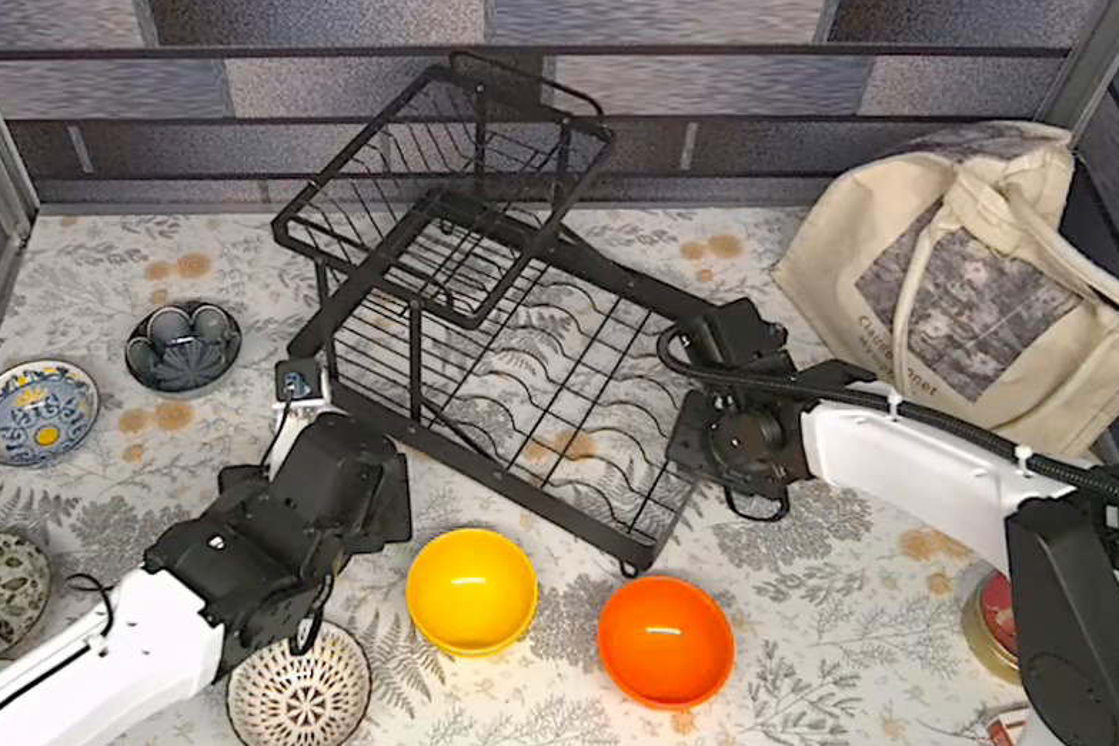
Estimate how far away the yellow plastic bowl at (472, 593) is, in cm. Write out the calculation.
Edges: (406, 593), (538, 593)
Actual size ~ 11.5 cm
Size in pixels = 538 - 406 = 132 px
Focal length ~ 1030 px
Depth = focal length * actual size / size in pixels = 1030 * 11.5 / 132 = 89.7 cm
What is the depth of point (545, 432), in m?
1.041
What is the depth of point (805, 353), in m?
1.107
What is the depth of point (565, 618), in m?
0.919
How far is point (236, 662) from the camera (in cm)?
59.7
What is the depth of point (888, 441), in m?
0.616
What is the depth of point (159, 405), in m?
1.060
